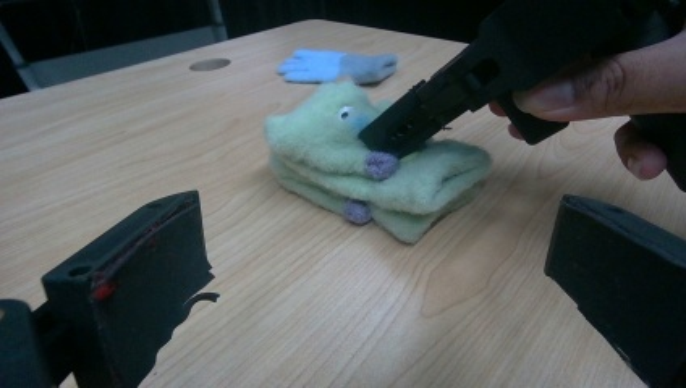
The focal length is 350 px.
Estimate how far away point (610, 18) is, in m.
0.10
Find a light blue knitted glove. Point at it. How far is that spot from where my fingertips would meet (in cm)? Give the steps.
Where the fingertips would meet: pixel (374, 214), depth ≈ 11.2 cm
Light blue knitted glove: pixel (316, 67), depth ≈ 37.4 cm
Forward = object depth - fingertip depth = 37.4 - 11.2 = 26.2 cm
Right of the fingertips ≈ -3.7 cm
Down from the fingertips ≈ -14.2 cm
Distance = √(forward² + right² + down²) = √(26.2² + (-3.7)² + (-14.2)²) = 30.0 cm
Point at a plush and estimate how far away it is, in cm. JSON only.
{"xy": [369, 186], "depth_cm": 17.7}
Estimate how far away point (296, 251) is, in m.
0.17
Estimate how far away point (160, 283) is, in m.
0.07
